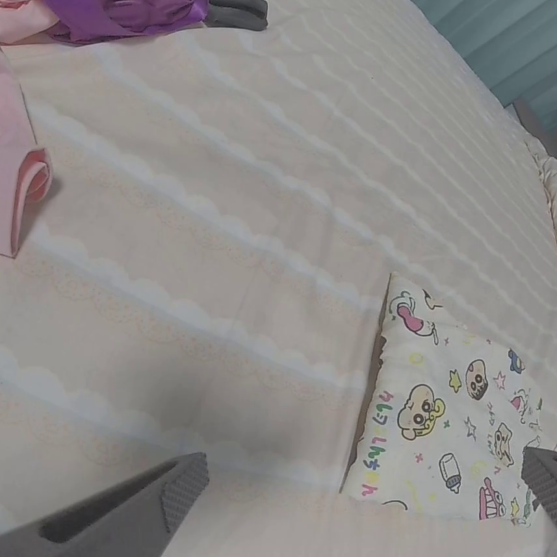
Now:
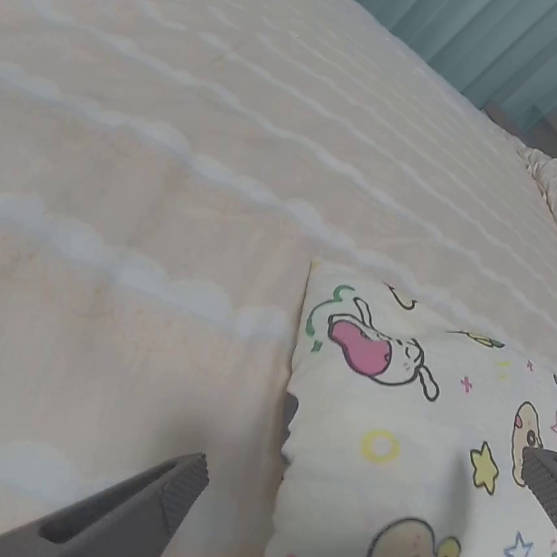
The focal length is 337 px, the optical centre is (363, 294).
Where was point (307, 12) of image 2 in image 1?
[375, 35]
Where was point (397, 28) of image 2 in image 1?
[443, 20]
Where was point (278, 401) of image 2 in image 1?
[377, 340]
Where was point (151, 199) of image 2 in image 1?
[321, 239]
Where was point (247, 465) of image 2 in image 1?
[367, 364]
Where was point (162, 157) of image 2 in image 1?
[321, 211]
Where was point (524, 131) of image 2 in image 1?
[546, 130]
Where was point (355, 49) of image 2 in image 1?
[410, 73]
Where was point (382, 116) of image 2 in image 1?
[427, 150]
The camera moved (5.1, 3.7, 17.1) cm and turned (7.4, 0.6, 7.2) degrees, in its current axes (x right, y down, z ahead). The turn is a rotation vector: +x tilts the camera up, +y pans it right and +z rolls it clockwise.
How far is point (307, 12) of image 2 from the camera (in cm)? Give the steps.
Match in image 1: (375, 35)
Lens distortion: too large to triangulate
Estimated depth ≈ 46.1 cm
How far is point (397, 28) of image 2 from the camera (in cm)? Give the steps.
Match in image 1: (443, 20)
Lens distortion: too large to triangulate
Estimated depth ≈ 113.8 cm
